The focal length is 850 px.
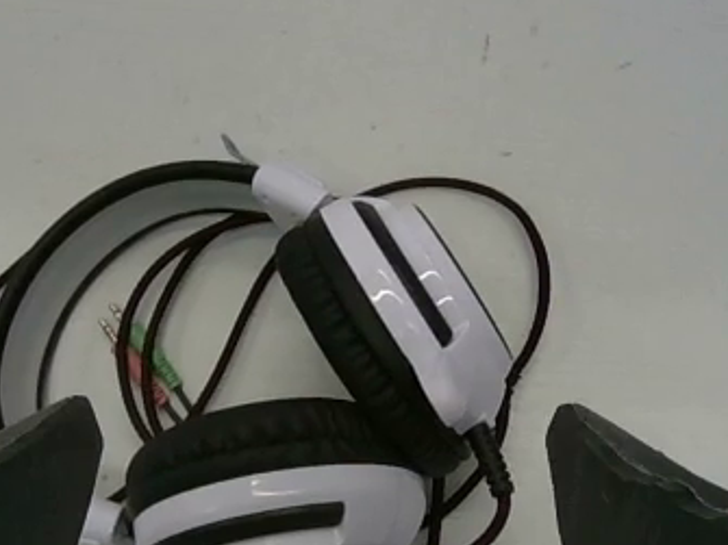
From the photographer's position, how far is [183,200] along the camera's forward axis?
38.7 centimetres

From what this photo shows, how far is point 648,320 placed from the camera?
1.146 ft

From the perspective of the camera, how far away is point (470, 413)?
0.889ft

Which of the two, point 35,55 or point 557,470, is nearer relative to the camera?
point 557,470

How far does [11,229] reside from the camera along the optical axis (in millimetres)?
393

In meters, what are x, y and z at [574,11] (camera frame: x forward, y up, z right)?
(0.402, 0.120, 0.097)

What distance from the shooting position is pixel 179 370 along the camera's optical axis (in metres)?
0.362

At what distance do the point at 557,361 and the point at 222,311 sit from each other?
5.64 inches

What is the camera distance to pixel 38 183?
0.400m

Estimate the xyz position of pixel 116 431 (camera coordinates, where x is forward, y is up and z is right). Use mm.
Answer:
(356, -67, -105)

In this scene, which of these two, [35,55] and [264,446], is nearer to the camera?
[264,446]

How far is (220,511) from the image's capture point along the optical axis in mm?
252

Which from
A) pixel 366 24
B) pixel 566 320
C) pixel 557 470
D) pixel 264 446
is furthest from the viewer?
pixel 366 24

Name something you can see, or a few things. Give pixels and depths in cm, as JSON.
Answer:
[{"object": "headphones", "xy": [390, 309], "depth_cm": 26.4}]

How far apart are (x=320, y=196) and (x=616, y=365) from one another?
13.8 cm

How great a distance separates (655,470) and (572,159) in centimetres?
28.4

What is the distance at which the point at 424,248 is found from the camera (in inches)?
10.92

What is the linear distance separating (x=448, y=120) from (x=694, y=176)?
0.358 feet
